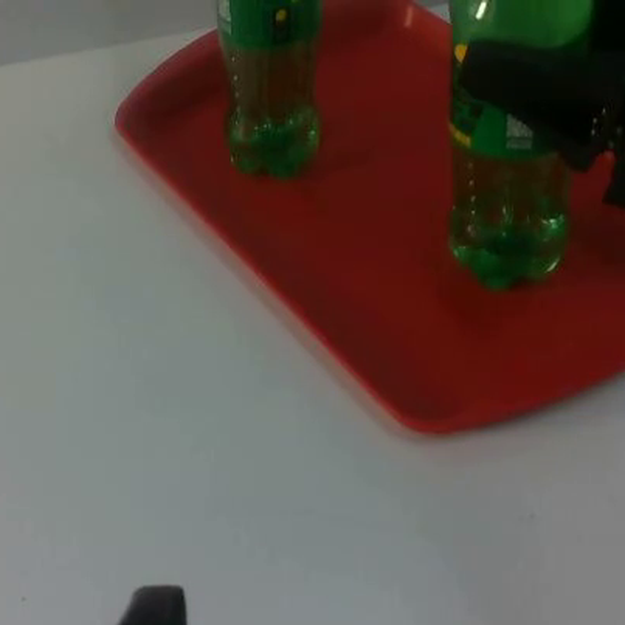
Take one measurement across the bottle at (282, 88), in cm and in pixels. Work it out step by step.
True size ≈ 5.1 cm
Edges: (230, 88), (314, 88)
Size in pixels = 314 - 230 = 84 px
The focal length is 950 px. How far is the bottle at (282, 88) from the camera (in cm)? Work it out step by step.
Distance = focal length · true size / size in pixels = 950 · 5.1 / 84 = 57.7 cm
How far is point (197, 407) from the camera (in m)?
0.50
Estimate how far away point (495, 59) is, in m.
0.43
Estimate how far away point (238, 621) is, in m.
0.43
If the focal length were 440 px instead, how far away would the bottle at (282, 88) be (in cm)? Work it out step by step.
Distance = focal length · true size / size in pixels = 440 · 5.1 / 84 = 26.7 cm
